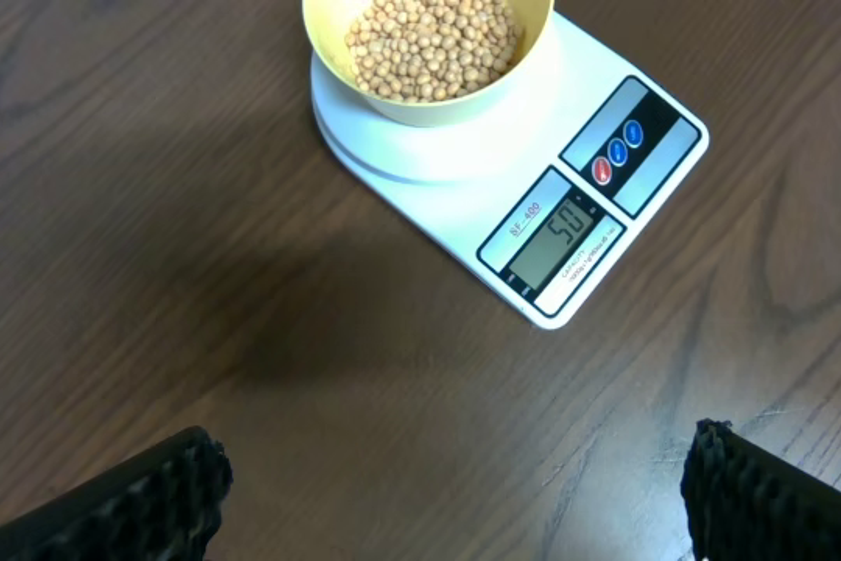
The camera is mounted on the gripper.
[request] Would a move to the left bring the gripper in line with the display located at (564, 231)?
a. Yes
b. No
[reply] b
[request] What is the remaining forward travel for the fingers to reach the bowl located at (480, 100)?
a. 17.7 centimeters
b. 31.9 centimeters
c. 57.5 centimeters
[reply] a
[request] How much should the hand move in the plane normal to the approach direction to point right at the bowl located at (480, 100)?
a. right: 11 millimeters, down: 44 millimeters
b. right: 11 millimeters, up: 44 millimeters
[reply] b
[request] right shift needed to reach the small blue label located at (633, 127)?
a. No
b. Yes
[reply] b
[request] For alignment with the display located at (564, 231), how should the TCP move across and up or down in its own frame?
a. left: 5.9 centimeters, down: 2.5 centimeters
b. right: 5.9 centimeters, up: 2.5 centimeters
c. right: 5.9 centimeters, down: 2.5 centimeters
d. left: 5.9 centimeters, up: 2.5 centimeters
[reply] c
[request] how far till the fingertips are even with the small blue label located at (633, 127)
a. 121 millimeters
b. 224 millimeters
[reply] b
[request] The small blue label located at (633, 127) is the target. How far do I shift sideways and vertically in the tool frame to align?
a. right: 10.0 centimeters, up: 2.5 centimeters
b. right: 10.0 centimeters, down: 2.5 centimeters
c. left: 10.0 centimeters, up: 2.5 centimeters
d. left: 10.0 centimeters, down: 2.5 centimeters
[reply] a
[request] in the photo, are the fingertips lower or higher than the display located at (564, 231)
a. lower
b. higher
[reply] a
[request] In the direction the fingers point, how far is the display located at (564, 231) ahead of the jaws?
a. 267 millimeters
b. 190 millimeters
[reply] b
